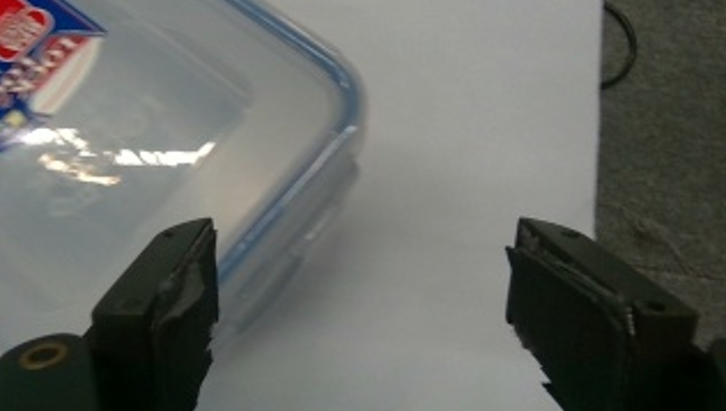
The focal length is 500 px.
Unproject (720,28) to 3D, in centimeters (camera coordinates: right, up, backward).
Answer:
(73.0, 36.2, -110.1)

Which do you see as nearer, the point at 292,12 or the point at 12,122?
the point at 12,122

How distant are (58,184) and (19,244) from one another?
20 mm

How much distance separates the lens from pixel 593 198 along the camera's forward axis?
200 mm

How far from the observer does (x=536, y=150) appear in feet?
0.690

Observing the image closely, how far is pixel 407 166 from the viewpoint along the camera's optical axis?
0.207 m

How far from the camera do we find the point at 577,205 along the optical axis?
201 millimetres

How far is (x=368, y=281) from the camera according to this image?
19.2 centimetres

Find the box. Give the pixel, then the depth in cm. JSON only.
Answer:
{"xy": [65, 145], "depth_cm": 13.8}

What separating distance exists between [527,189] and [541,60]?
0.060 m

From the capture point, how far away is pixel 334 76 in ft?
0.486

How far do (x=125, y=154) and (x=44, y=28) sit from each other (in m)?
0.051

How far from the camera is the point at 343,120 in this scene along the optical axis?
144 mm

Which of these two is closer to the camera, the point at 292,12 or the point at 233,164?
the point at 233,164

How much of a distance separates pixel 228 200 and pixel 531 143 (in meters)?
0.132

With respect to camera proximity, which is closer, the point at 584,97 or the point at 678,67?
the point at 584,97

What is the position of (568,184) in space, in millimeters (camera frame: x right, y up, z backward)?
(81, 8, -205)

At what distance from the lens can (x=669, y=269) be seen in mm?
942
